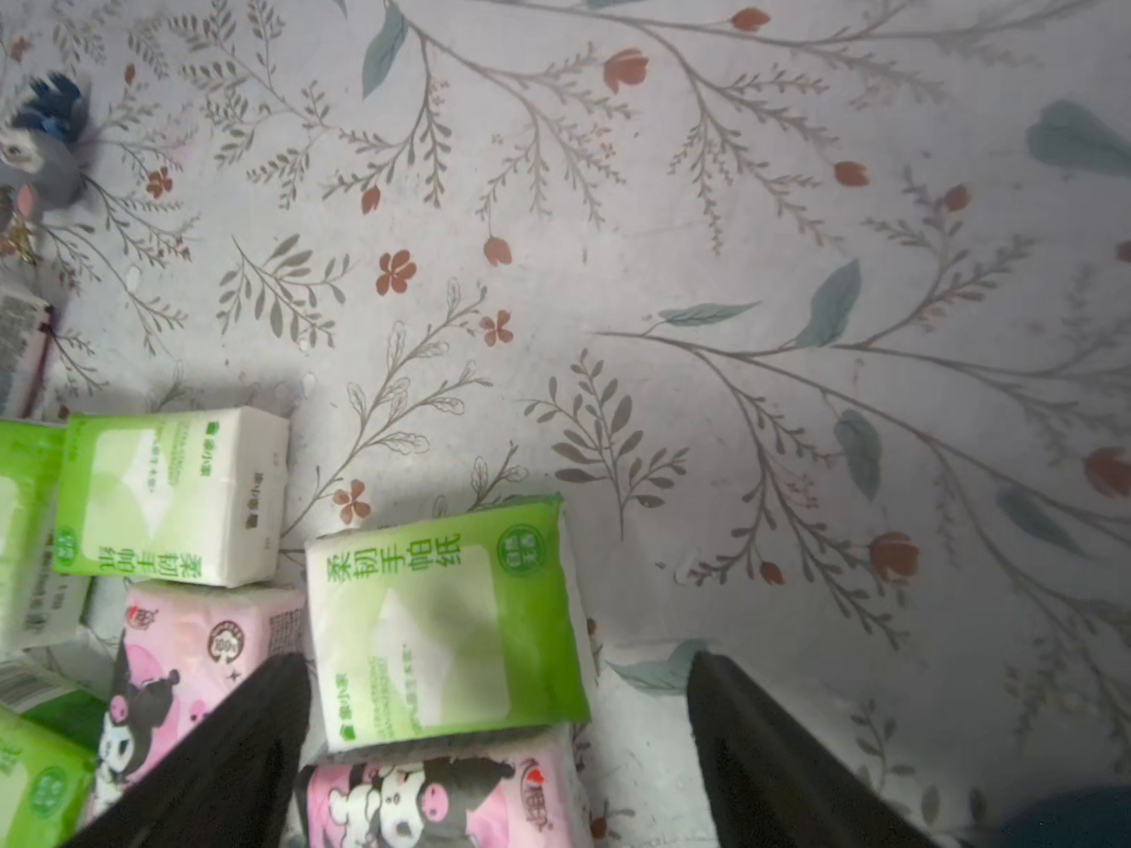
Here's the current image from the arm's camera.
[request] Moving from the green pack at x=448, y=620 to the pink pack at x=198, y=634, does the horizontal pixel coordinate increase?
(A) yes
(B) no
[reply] (B) no
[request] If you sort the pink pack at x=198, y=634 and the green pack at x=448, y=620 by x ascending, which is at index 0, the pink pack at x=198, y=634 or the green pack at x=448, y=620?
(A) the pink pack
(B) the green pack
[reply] (A) the pink pack
